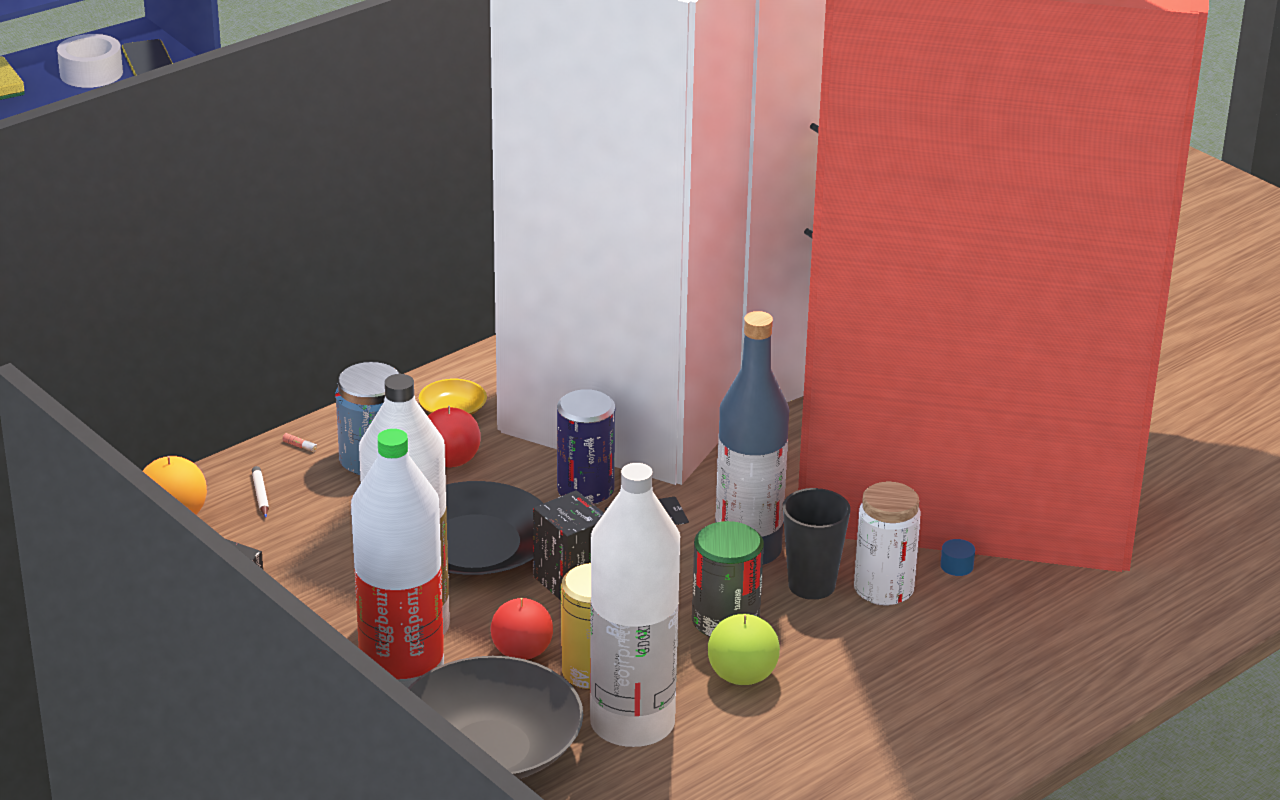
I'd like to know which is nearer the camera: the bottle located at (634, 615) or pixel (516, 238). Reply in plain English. Between the bottle located at (634, 615) and pixel (516, 238), the lens is nearest to the bottle located at (634, 615).
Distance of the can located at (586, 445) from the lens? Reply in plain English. Measured from the camera, the can located at (586, 445) is 3.10 meters away.
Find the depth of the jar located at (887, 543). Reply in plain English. The z-distance from the camera to the jar located at (887, 543) is 2.95 meters.
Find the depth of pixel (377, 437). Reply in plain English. The distance between the camera and pixel (377, 437) comes out to 2.71 meters.
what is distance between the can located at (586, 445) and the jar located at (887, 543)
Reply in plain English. Going straight from the can located at (586, 445) to the jar located at (887, 543) covers 0.37 meters.
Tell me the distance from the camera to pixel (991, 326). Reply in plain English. The camera sees pixel (991, 326) at a depth of 2.92 meters.
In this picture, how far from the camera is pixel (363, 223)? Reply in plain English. The depth of pixel (363, 223) is 3.57 meters.
